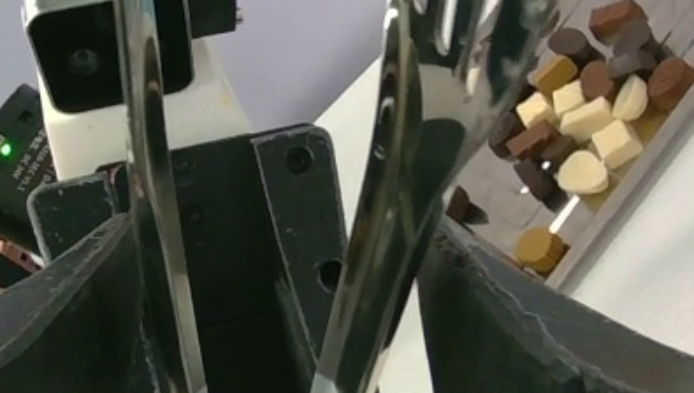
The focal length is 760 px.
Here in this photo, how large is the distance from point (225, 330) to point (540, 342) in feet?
0.463

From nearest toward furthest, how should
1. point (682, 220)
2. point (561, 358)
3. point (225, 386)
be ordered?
point (561, 358)
point (225, 386)
point (682, 220)

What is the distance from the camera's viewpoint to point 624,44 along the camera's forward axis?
1.831ft

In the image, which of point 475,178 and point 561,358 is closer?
point 561,358

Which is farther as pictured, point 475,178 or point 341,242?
point 475,178

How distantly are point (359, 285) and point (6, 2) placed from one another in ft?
2.543

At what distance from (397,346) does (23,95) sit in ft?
1.286

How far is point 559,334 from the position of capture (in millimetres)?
88

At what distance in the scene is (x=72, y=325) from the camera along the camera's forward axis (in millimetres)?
97

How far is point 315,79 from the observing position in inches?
35.17

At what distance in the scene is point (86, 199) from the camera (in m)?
0.194

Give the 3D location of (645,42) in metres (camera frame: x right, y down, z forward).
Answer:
(0.210, -0.109, 0.546)

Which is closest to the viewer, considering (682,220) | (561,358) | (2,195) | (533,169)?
(561,358)

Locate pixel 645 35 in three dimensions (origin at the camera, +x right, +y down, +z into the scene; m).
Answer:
(0.211, -0.115, 0.550)

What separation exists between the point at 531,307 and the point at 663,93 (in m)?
0.466

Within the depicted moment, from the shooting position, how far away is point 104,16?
19.0 centimetres

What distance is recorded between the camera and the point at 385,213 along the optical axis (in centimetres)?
9.4

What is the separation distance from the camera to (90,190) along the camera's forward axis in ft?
0.639

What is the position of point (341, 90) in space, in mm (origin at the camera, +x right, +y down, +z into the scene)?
(-8, -129, 910)

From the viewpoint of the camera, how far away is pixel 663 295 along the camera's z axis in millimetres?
465

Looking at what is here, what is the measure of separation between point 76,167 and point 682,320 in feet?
1.192

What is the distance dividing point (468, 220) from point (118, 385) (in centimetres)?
50.9

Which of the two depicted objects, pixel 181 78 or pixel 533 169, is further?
pixel 533 169
